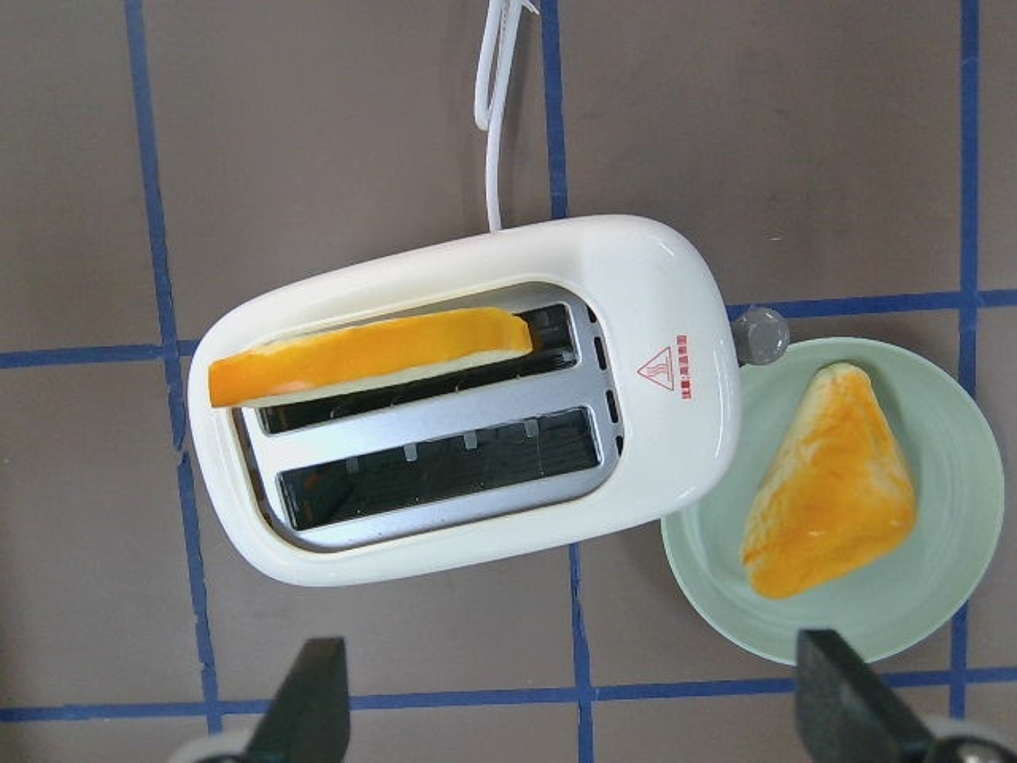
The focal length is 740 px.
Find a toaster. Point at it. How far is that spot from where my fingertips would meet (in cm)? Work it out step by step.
Where the fingertips would meet: at (566, 647), depth ≈ 16.0 cm
Toaster: at (598, 433), depth ≈ 29.5 cm
Forward = object depth - fingertip depth = 29.5 - 16.0 = 13.5 cm
Right of the fingertips ≈ 2.3 cm
Down from the fingertips ≈ -3.7 cm
Straight-line distance = sqrt(forward^2 + right^2 + down^2) = sqrt(13.5^2 + 2.3^2 + (-3.7)^2) = 14.2 cm
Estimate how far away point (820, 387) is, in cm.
42.1
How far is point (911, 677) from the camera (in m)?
0.470
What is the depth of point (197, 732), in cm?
49.5
